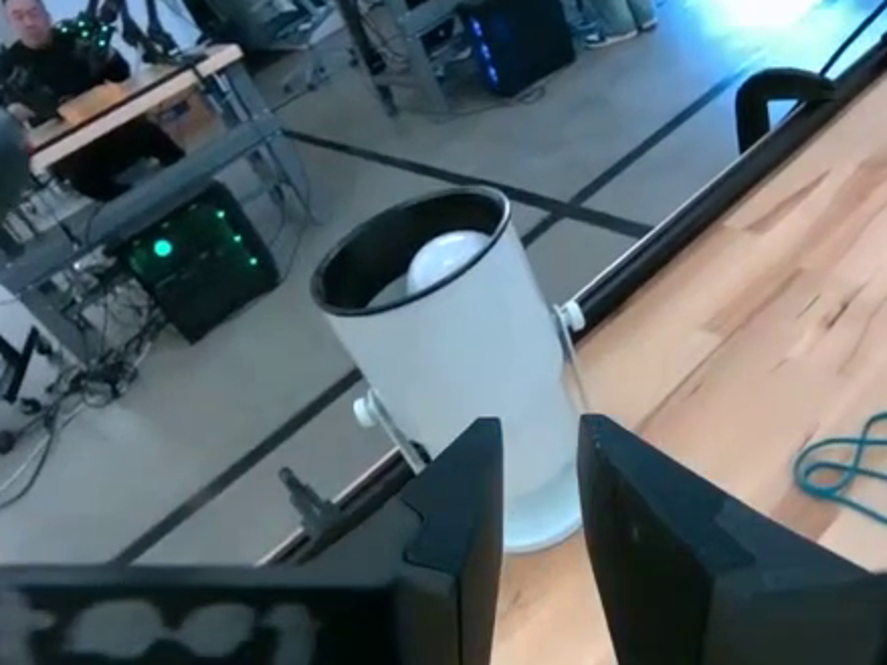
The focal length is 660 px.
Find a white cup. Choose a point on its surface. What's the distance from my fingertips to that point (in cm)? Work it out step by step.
Where the fingertips would meet: pixel (545, 446), depth: about 11.0 cm
White cup: pixel (447, 356), depth: about 30.4 cm
Ahead = object depth - fingertip depth = 30.4 - 11.0 = 19.4 cm
Right of the fingertips: about -2.8 cm
Down from the fingertips: about -0.8 cm
Distance = sqrt(ahead^2 + right^2 + down^2) = sqrt(19.4^2 + (-2.8)^2 + (-0.8)^2) = 19.6 cm
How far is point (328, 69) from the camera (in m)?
4.969
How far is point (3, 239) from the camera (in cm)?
258.7
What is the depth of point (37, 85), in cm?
276.3
